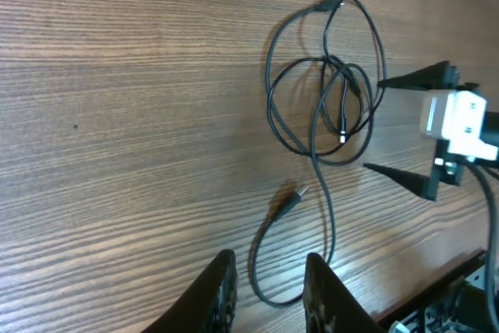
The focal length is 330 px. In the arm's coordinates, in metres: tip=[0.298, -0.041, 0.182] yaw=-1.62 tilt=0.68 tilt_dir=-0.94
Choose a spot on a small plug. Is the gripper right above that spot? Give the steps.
Small plug: pixel (295, 197)
Spot straight below the gripper: (141, 181)
Error right in the picture ~ 0.154 m
Error up in the picture ~ -0.026 m
Picture right, in the arm's axes = (cos(yaw), sin(yaw)) = (cos(-1.62), sin(-1.62)) = (-0.049, -0.999)
Picture up, in the arm's axes = (-sin(yaw), cos(yaw)) = (0.999, -0.049)
Move = error right * picture right + error up * picture up = 0.154 * (-0.049, -0.999) + (-0.026) * (0.999, -0.049) = (-0.034, -0.153) m
Goal = tip + move = (0.298, -0.041) + (-0.034, -0.153) = (0.264, -0.194) m
Distance to move = sqrt((-0.034)**2 + (-0.153)**2) = 0.157 m
Lined up (within 0.02 m)? 0.157 >= 0.02, so no
